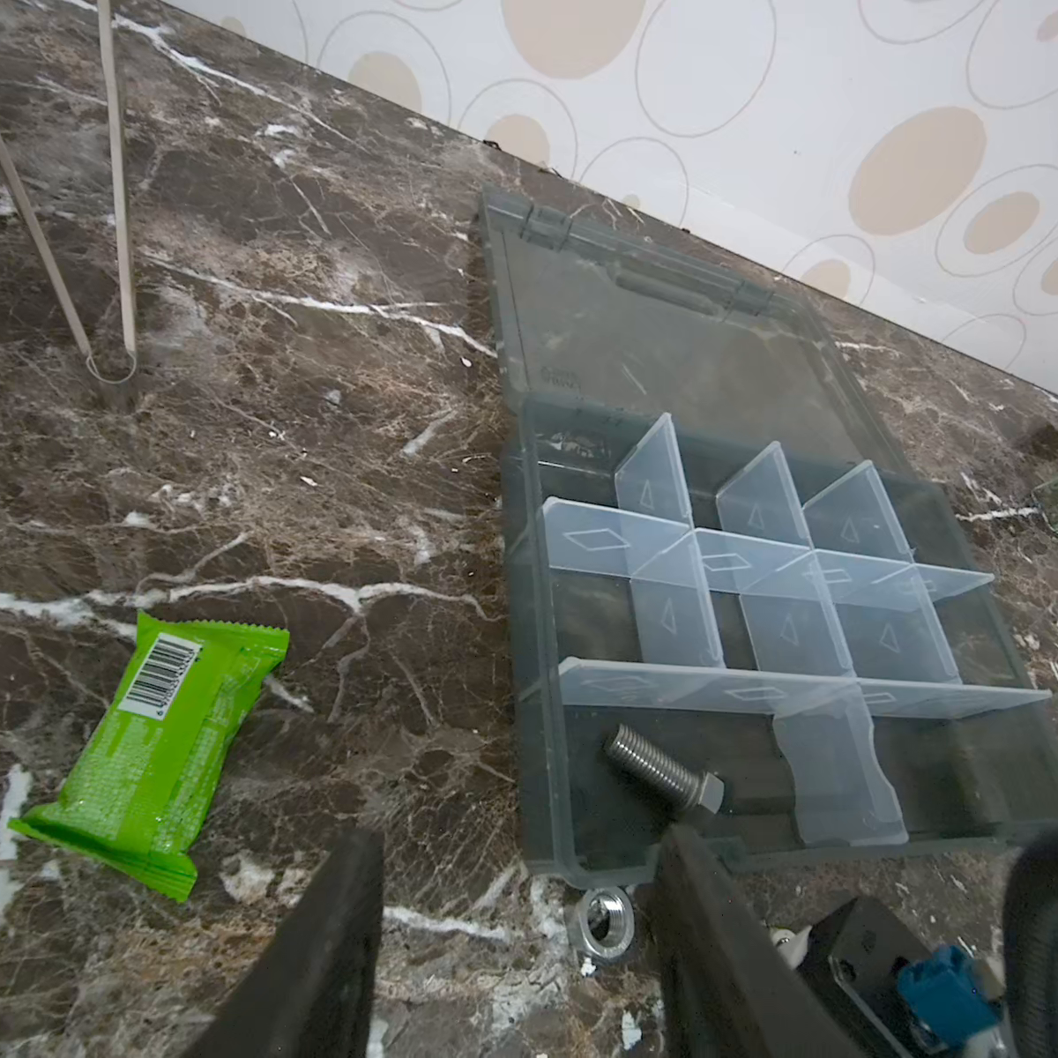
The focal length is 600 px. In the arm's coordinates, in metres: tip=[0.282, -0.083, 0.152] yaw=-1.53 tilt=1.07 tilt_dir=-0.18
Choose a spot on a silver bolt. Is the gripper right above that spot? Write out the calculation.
Silver bolt: at (690, 787)
Going straight down, the gripper lands at: (354, 904)
Gap right in the picture ≈ 0.133 m
Gap up in the picture ≈ 0.040 m
Picture right, in the arm's axes = (cos(yaw), sin(yaw)) = (cos(-1.53), sin(-1.53)) = (0.041, -0.999)
Picture up, in the arm's axes = (-sin(yaw), cos(yaw)) = (0.999, 0.041)
Move = gap right * picture right + gap up * picture up = 0.133 * (0.041, -0.999) + 0.040 * (0.999, 0.041) = (0.045, -0.131) m
New position = tip + move = (0.282, -0.083) + (0.045, -0.131) = (0.327, -0.214) m
Distance to move = sqrt(0.045^2 + (-0.131)^2) = 0.139 m
Lined up (within 0.02 m)? 0.139 >= 0.02, so no
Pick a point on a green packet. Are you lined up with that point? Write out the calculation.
Green packet: at (131, 806)
Going straight down, the gripper lands at: (354, 904)
Gap right in the picture ≈ -0.074 m
Gap up in the picture ≈ 0.023 m
Picture right, in the arm's axes = (cos(yaw), sin(yaw)) = (cos(-1.53), sin(-1.53)) = (0.041, -0.999)
Picture up, in the arm's axes = (-sin(yaw), cos(yaw)) = (0.999, 0.041)
Move = gap right * picture right + gap up * picture up = -0.074 * (0.041, -0.999) + 0.023 * (0.999, 0.041) = (0.020, 0.075) m
New position = tip + move = (0.282, -0.083) + (0.020, 0.075) = (0.302, -0.008) m
Distance to move = sqrt(0.020^2 + 0.075^2) = 0.078 m
Lined up (within 0.02 m)? 0.078 >= 0.02, so no
